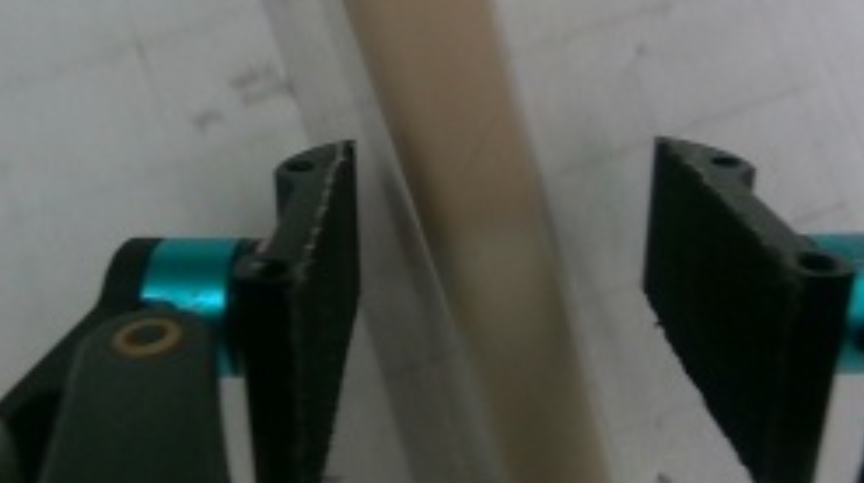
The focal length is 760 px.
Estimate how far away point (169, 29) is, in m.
0.114
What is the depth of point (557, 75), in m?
0.117
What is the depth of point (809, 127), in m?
0.118
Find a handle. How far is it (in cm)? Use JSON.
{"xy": [480, 187], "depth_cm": 11.2}
